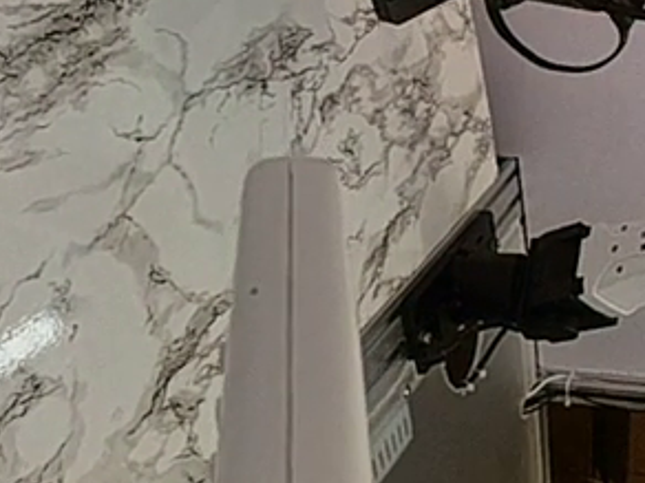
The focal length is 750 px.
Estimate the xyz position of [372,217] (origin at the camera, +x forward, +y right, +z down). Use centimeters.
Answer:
(54.8, 3.6, -1.8)

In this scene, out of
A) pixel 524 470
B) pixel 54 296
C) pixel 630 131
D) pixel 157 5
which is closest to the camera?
pixel 54 296

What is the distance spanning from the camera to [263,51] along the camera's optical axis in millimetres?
435

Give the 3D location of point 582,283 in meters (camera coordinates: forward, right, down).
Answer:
(0.545, 0.197, 0.032)

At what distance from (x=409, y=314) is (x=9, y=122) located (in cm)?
38.0

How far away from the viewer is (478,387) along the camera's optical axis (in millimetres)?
736

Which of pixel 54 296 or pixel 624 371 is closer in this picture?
pixel 54 296

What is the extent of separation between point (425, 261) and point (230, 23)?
0.293m

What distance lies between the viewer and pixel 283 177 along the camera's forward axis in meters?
0.117

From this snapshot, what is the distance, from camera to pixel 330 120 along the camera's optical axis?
49.8 centimetres

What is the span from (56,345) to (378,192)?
0.300 metres

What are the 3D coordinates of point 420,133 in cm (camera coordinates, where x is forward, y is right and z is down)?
(61.6, 8.2, -9.0)

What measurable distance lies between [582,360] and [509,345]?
0.127 metres

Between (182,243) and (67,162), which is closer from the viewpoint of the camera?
(67,162)

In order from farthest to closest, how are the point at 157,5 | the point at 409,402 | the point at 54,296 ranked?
the point at 409,402, the point at 157,5, the point at 54,296

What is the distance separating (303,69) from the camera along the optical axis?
471 millimetres

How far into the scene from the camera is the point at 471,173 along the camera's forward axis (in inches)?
28.13

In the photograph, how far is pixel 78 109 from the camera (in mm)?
321

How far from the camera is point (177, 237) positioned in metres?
0.379

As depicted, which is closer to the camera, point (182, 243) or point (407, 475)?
point (182, 243)

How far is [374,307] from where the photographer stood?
1.818ft

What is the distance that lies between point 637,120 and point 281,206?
2.350ft

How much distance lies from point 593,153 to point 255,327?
755 mm
